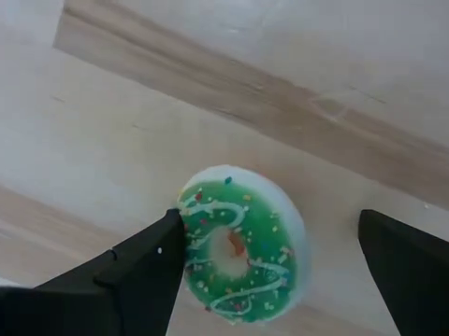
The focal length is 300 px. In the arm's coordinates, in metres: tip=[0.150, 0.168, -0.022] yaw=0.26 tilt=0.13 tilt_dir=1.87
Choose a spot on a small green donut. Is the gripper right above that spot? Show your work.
Small green donut: at (247, 247)
Where the gripper would land: (273, 220)
Offset right in the image ≈ -0.010 m
Offset up in the image ≈ 0.002 m
Image right, in the arm's axes = (cos(yaw), sin(yaw)) = (cos(0.26), sin(0.26)) = (0.966, 0.257)
Image up, in the arm's axes = (-sin(yaw), cos(yaw)) = (-0.257, 0.966)
Move = offset right × image right + offset up × image up = -0.010 × (0.966, 0.257) + 0.002 × (-0.257, 0.966) = (-0.010, -0.001) m
New position = tip + move = (0.150, 0.168) + (-0.010, -0.001) = (0.140, 0.167) m
Distance to move = √((-0.010)² + (-0.001)²) = 0.010 m
Lined up (within 0.02 m)? 0.010 < 0.02, so yes
